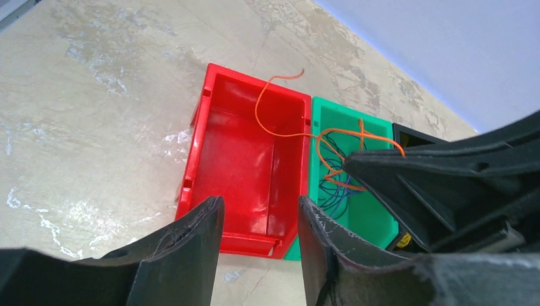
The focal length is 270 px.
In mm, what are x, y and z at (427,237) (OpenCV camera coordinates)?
(104, 55, 183)

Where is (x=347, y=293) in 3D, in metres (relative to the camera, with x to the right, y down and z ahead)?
(0.015, 0.027, 0.054)

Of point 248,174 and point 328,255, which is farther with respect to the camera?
point 248,174

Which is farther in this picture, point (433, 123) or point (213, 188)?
point (433, 123)

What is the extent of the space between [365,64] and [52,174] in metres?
0.475

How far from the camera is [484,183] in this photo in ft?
0.502

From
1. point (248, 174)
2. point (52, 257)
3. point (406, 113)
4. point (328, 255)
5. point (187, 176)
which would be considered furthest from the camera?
point (406, 113)

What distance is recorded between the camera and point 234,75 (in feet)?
0.909

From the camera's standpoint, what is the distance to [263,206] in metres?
0.337

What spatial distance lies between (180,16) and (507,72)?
541 millimetres

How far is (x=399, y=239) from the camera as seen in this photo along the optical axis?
1.038 ft

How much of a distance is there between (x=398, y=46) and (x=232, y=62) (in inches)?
12.80

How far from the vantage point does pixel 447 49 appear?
47.5 centimetres

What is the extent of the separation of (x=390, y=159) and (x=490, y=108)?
1.676ft

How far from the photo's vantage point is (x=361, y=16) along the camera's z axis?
485 millimetres

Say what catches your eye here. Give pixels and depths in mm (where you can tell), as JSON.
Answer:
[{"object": "green bin", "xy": [376, 220], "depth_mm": 334}, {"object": "red bin", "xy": [207, 127]}]

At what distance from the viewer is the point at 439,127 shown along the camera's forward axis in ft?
1.735

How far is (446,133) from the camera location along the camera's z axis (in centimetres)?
53.2
